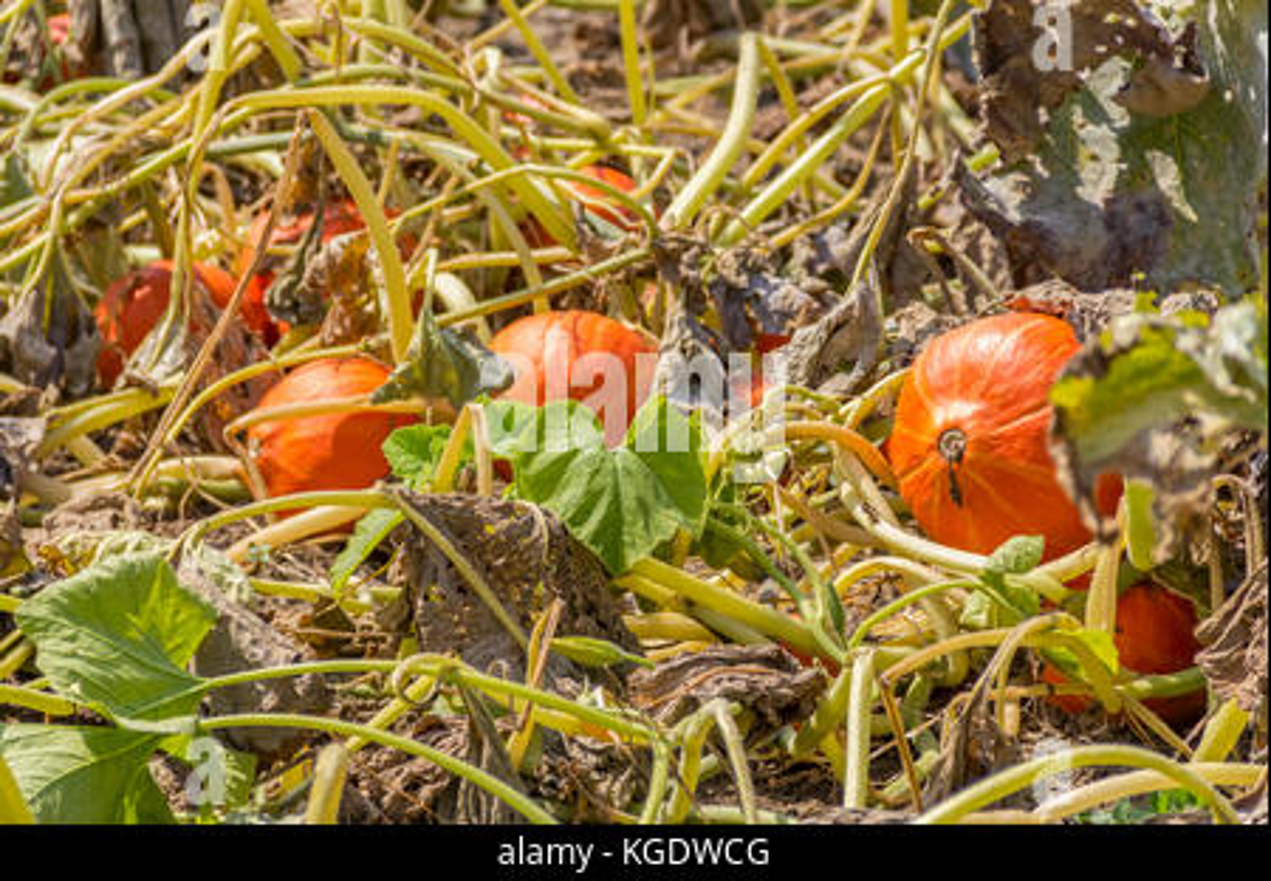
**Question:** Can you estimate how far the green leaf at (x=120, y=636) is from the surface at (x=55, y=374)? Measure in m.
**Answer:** About 0.87 m.

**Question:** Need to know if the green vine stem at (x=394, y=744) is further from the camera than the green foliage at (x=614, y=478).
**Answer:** No.

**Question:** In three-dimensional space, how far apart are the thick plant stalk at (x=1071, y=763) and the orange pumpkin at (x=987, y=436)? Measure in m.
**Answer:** Roughly 0.52 m.

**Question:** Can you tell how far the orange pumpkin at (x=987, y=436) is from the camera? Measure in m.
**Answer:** Roughly 2.25 m.

